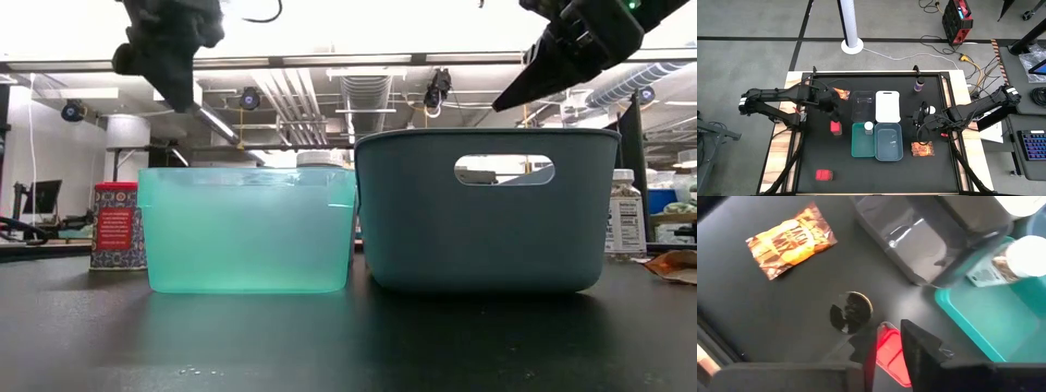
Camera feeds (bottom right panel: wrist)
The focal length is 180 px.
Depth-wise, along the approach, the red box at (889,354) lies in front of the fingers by 0.081 m.
